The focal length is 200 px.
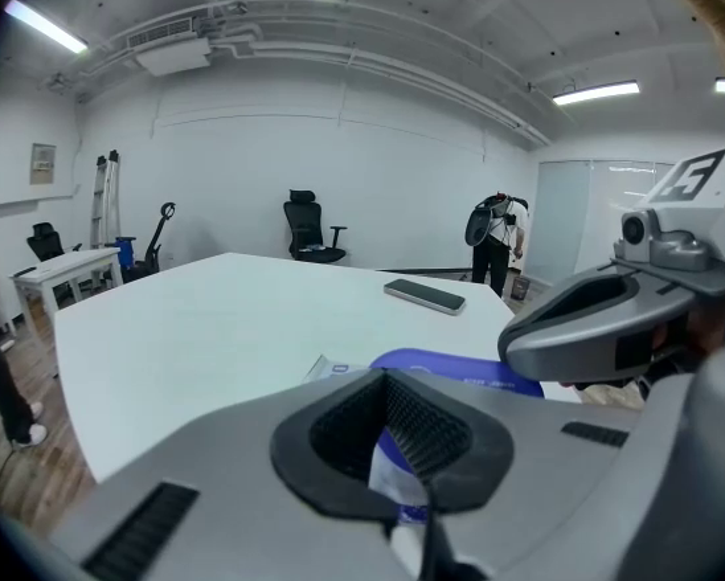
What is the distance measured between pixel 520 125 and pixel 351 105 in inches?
110.66

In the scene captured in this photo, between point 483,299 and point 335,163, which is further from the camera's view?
point 335,163

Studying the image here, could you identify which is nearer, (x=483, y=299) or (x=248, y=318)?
(x=248, y=318)

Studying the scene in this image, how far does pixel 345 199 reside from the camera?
2.48 m

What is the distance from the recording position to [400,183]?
255.2cm

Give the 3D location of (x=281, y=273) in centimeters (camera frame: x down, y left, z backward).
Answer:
(-4.3, 21.1, -50.2)

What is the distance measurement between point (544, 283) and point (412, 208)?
295.6 centimetres

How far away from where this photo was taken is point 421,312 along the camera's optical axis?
33.3cm

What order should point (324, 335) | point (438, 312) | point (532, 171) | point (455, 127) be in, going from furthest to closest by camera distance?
point (532, 171), point (455, 127), point (438, 312), point (324, 335)

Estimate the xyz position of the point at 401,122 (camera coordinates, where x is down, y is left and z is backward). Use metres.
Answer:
(-2.355, -0.506, -2.212)

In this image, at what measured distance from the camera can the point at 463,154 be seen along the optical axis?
2556mm

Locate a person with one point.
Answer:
(496, 241)

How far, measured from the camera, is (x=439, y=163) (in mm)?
2548

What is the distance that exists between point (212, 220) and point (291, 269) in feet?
8.24

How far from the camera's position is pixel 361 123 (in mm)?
2132

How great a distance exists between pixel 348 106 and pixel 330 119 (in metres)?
0.32

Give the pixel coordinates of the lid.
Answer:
[462,371]

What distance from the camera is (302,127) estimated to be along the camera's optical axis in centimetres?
200.8

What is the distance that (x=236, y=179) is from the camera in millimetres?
2063
